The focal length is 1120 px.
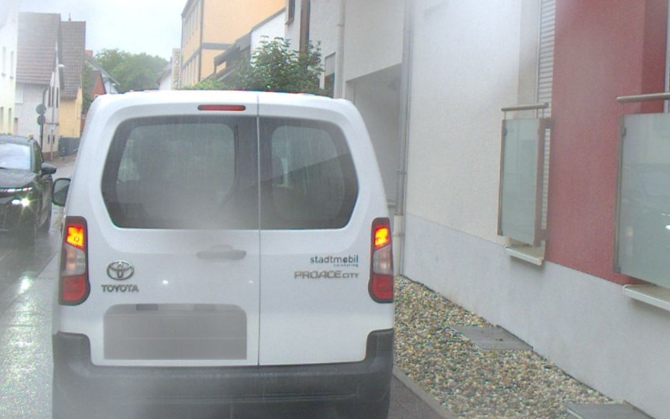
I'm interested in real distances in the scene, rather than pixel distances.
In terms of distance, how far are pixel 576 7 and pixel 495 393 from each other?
2.73 meters

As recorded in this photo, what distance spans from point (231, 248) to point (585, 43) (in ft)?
12.2

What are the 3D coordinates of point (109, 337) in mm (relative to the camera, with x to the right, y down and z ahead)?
(-1084, 589, 5399)

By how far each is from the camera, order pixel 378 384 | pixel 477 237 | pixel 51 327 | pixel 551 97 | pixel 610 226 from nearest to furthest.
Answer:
1. pixel 51 327
2. pixel 378 384
3. pixel 610 226
4. pixel 551 97
5. pixel 477 237

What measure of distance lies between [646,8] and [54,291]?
13.2 feet

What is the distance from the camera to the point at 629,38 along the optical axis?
7.28 meters

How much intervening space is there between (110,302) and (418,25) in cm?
899

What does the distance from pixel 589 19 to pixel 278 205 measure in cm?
346

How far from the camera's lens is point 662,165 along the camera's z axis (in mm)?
6925

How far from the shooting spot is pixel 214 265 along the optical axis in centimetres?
543

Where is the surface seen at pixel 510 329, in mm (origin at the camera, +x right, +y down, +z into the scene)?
(1483, 966, 9624)

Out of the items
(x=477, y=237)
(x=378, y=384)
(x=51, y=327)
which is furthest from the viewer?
(x=477, y=237)

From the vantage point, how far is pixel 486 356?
8.47 m

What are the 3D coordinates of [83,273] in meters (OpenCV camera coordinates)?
(-1.22, 0.30, 5.43)

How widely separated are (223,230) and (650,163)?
2.87 metres

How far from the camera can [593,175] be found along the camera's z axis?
7.86m

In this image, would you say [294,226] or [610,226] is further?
[610,226]

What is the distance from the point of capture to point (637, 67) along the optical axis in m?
7.13

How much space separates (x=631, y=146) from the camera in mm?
6982

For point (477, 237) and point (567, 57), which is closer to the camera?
point (567, 57)

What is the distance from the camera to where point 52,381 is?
17.2ft

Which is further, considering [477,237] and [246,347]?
[477,237]

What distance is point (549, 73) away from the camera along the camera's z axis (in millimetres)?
9248
